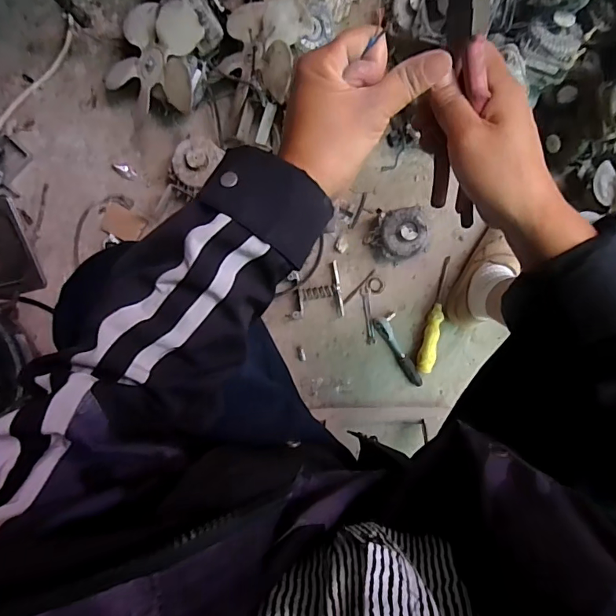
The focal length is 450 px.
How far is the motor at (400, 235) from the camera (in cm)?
76.5
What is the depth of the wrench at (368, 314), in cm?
81.2
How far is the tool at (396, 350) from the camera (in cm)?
81.6
